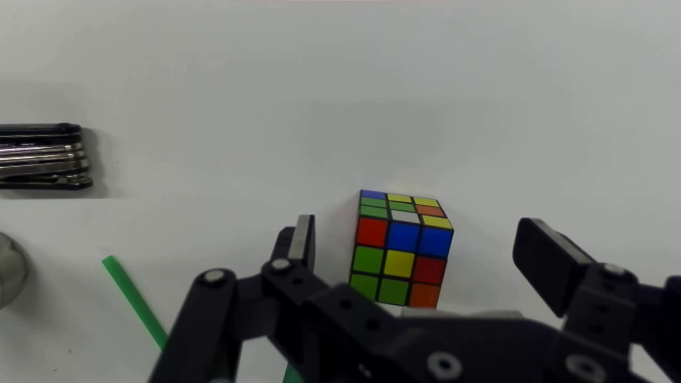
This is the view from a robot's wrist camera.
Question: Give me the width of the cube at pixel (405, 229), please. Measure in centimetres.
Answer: 5.3 centimetres

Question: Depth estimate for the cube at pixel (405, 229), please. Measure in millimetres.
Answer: 204 millimetres

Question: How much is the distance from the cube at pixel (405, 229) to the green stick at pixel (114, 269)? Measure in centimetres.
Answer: 23.0 centimetres

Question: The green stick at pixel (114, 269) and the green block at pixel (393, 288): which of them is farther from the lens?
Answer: the green stick

